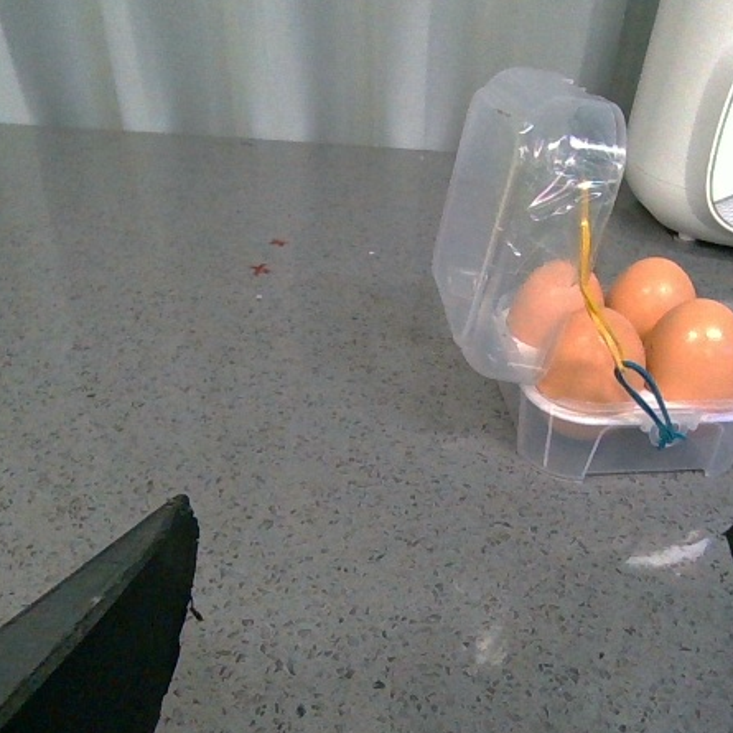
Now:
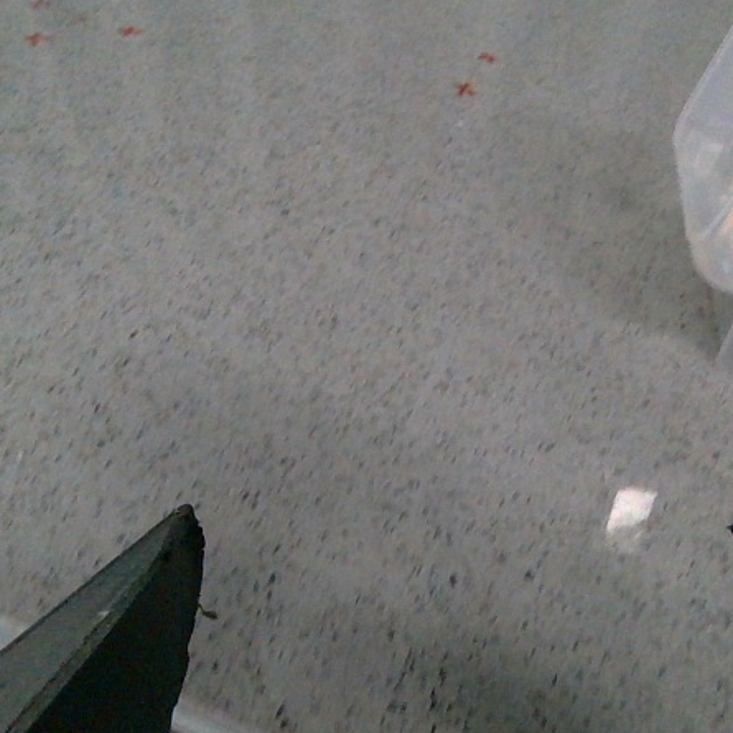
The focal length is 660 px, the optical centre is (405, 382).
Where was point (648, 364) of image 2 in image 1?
[459, 464]
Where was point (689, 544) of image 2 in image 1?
[526, 613]
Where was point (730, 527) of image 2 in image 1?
on the gripper
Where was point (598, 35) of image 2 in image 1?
[373, 214]
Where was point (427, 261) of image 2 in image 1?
[240, 414]
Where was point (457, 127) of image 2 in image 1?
[256, 300]
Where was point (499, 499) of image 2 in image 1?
[338, 616]
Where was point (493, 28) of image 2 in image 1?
[280, 220]
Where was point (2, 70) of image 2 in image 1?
out of view
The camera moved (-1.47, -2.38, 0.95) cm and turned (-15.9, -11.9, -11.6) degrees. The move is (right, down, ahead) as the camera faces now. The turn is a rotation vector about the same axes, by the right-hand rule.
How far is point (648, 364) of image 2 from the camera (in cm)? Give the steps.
Same point in image 1: (459, 464)
Lens distortion: small
With the camera's turn undone = (459, 464) rotated by (15.9, 11.9, 11.6) degrees = (602, 304)
Parallax in y = 304 - 364 = -60 px
Pixels from centre = 304 - 382 = -78 px
Depth = (focal length · move down - pixels from centre · move ahead) / parallax = (660 · (-2.38) - (-78) · 0.95) / (-60) = (-1570.8 - (-74.1)) / (-60) = -1496.7 / (-60) = 24.9 cm
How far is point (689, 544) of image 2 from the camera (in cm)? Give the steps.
Same point in image 1: (526, 613)
Lens distortion: small
With the camera's turn undone = (526, 613) rotated by (15.9, 11.9, 11.6) degrees = (631, 461)
Parallax in y = 461 - 544 = -83 px
Pixels from centre = 461 - 382 = 79 px
Depth = (focal length · move down - pixels from centre · move ahead) / parallax = (660 · (-2.38) - 79 · 0.95) / (-83) = (-1570.8 - 75.05) / (-83) = -1645.85 / (-83) = 19.8 cm
